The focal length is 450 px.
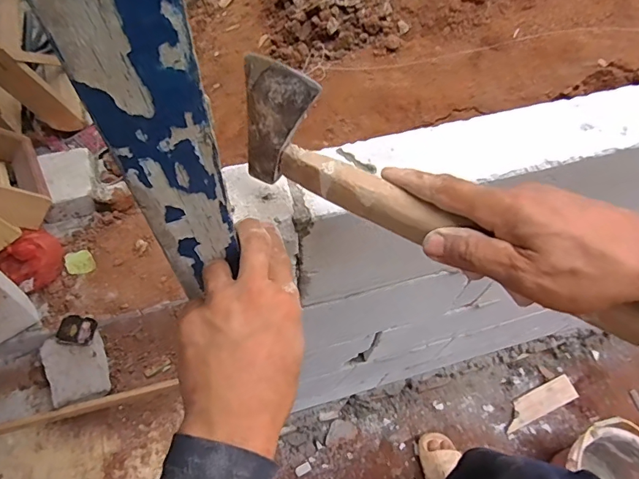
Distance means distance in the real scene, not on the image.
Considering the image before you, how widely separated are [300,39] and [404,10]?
351 mm

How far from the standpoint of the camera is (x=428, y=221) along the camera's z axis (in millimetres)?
314

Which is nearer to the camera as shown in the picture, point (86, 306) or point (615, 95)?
point (615, 95)

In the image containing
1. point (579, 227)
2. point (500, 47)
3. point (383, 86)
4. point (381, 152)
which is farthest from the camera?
point (383, 86)

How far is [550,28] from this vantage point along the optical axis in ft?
3.99

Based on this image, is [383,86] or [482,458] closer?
[482,458]

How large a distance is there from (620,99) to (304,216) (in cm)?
35.3

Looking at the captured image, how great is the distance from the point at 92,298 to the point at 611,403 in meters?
1.63

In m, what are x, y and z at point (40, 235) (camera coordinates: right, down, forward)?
(-0.800, -0.009, 1.282)

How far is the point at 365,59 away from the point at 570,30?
0.55 m

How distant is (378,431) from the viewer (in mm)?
1325

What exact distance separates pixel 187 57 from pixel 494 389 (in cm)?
146.1

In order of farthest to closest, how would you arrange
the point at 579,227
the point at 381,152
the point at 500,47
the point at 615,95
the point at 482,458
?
the point at 500,47
the point at 482,458
the point at 615,95
the point at 381,152
the point at 579,227

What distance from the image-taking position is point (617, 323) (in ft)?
0.96

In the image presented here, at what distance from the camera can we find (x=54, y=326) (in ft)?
4.19

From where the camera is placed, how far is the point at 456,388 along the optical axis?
4.550 ft

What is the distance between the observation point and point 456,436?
133.8 cm

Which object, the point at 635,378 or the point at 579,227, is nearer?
the point at 579,227

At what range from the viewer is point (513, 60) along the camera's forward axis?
119.1 cm

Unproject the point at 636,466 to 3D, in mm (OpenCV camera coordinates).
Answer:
(872, 626, 1226)

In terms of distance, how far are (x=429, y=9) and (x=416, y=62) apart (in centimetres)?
18.1

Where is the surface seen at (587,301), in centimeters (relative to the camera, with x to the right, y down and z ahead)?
(15.6, 3.6, 26.3)

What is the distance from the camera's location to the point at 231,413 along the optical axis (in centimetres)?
26.5
